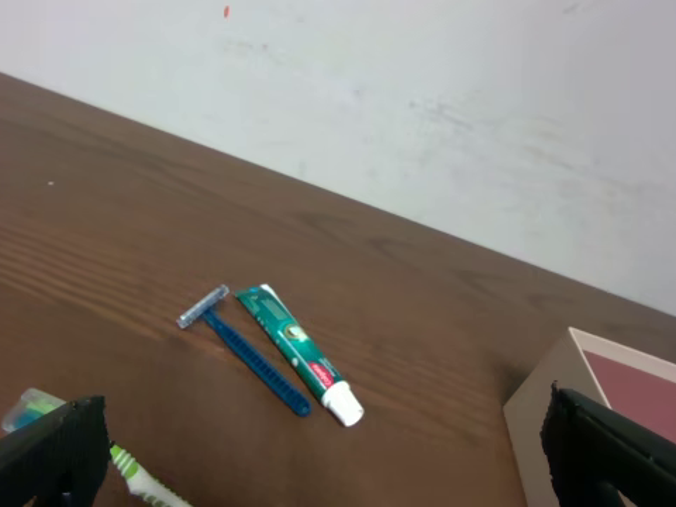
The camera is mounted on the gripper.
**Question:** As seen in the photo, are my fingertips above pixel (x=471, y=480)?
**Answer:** yes

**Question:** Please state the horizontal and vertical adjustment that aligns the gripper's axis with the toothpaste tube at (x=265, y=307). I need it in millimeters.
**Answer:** left 42 and down 124

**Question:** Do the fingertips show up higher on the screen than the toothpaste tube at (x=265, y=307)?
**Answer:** no

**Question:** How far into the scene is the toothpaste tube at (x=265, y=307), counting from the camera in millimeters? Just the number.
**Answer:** 360

